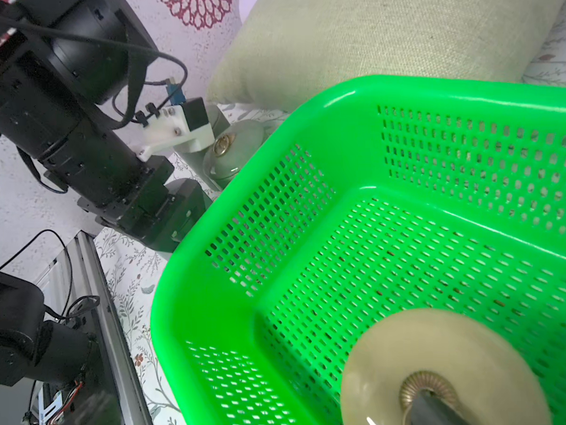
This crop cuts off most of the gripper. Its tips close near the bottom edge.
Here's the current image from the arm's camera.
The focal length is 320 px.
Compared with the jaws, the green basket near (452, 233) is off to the right.
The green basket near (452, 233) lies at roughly 259mm from the camera.
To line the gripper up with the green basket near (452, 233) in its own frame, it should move 153mm to the right and 26mm down.
